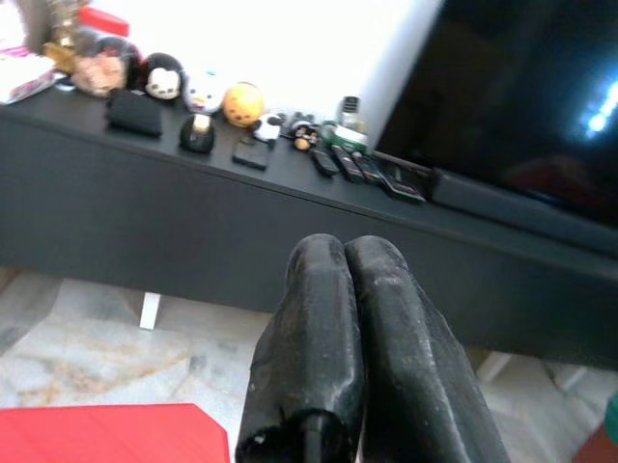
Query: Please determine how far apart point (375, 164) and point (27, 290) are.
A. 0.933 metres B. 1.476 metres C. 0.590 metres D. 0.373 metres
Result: A
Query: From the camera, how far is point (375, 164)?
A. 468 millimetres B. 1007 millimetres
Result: B
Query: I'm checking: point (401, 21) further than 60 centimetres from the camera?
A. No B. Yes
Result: B
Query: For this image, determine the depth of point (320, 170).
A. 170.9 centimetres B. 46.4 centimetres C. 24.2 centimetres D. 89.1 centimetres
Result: D
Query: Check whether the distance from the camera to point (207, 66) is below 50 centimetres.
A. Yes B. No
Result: B
